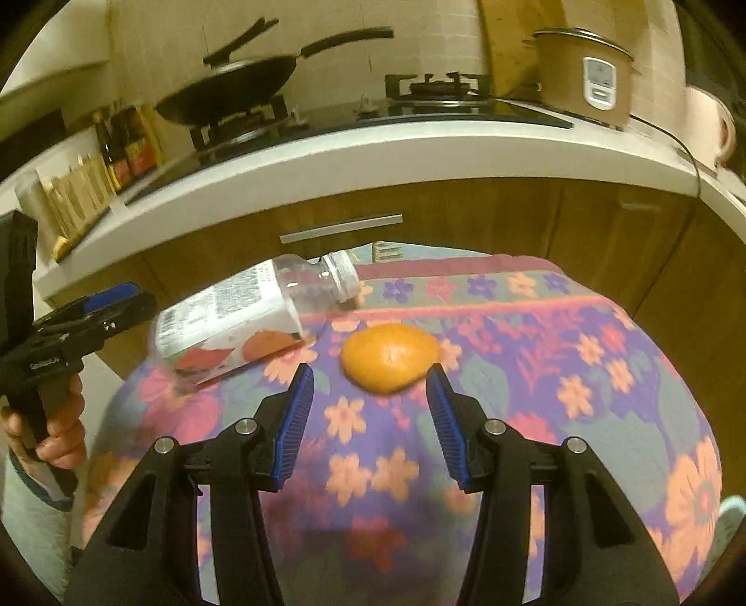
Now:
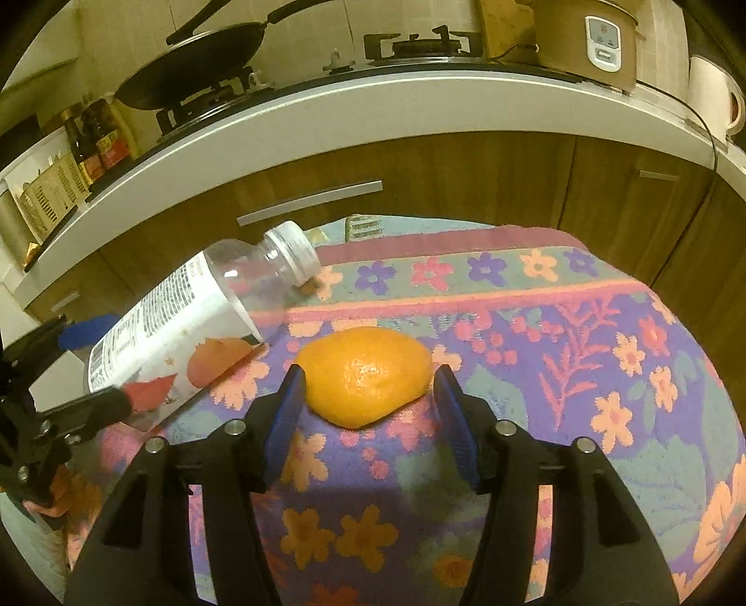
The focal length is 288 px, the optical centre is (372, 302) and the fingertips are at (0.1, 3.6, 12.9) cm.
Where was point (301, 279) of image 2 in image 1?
[345, 297]
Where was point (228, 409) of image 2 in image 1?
[271, 382]
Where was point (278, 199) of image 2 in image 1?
[313, 224]
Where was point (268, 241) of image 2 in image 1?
[323, 263]
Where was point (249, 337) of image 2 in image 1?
[295, 334]
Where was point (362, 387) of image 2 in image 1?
[393, 361]
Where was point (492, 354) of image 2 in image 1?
[483, 345]
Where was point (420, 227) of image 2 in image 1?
[432, 254]
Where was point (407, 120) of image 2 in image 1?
[424, 166]
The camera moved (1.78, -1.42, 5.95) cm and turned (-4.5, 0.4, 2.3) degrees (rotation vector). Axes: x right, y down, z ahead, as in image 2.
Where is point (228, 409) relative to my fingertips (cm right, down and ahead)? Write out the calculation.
Match in image 1: (271, 382)
Lens distortion: too large to triangulate
Depth by eye ≈ 14.9 cm
Right of the camera ≈ -8.7 cm
Down from the camera ≈ 6.4 cm
Offset = (right, down, depth) - fingertips = (-8.7, 6.4, 14.9) - (0.1, 3.6, 12.9) = (-8.8, 2.8, 2.0) cm
Between the fingers? no
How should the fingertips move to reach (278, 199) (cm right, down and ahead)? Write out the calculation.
Match in image 1: (313, 224)
Lens distortion: too large to triangulate
Depth by eye ≈ 24.9 cm
Right of the camera ≈ -8.9 cm
Down from the camera ≈ -9.8 cm
Offset = (right, down, depth) - fingertips = (-8.9, -9.8, 24.9) - (0.1, 3.6, 12.9) = (-9.0, -13.4, 12.0) cm
Between the fingers? no
